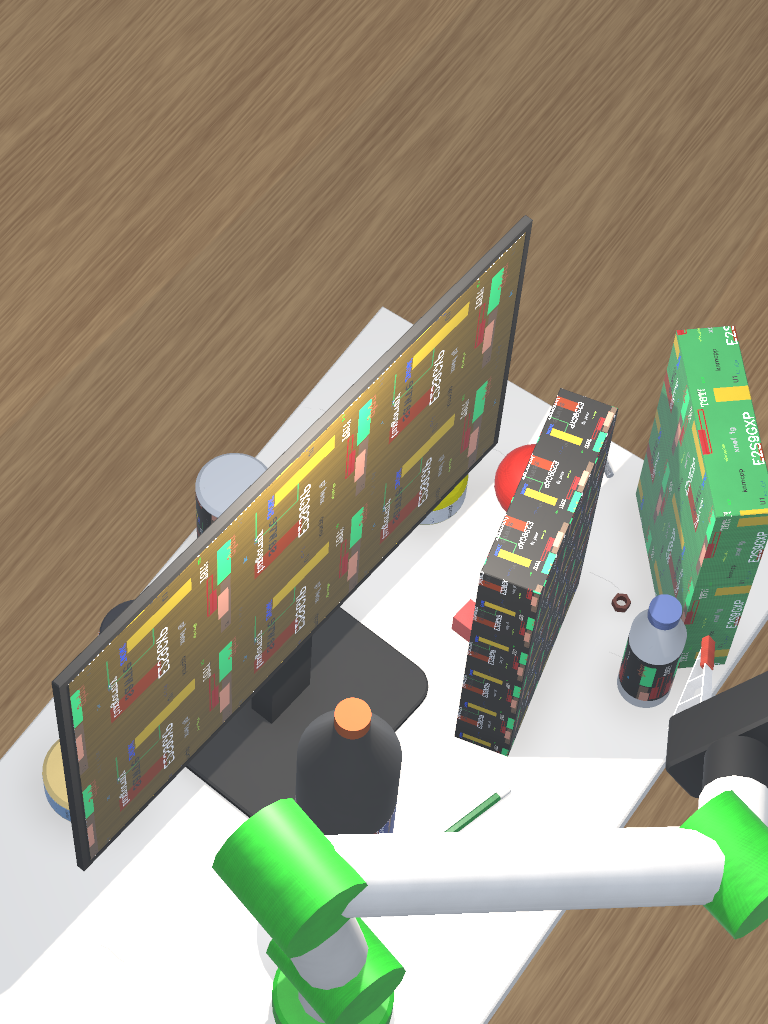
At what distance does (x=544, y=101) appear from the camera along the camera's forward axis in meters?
3.746

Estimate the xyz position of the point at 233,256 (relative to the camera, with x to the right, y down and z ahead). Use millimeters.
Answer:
(-203, -345, 3587)

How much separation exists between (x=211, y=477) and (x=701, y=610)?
473mm

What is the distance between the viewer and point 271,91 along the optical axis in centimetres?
373.3

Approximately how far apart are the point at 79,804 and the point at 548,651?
0.551 metres

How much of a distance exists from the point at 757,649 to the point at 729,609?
899 millimetres

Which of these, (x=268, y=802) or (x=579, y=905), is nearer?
(x=579, y=905)

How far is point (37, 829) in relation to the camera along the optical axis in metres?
2.422

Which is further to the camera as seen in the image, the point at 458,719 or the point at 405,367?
the point at 458,719

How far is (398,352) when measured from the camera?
211.5 cm

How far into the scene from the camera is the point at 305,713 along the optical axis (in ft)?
8.144

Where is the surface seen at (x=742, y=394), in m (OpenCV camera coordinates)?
(0.317, -0.104, 2.348)

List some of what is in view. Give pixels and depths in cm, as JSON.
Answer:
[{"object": "box", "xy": [533, 570], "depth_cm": 221.4}, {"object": "bottle", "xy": [652, 653], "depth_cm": 242.0}]

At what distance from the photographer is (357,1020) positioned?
2267 millimetres

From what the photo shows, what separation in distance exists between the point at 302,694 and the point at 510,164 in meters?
1.386

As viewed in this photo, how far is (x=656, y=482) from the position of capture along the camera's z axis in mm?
2524

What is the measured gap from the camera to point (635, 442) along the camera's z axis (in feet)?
11.375

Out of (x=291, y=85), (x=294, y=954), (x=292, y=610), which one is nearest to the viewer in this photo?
(x=294, y=954)
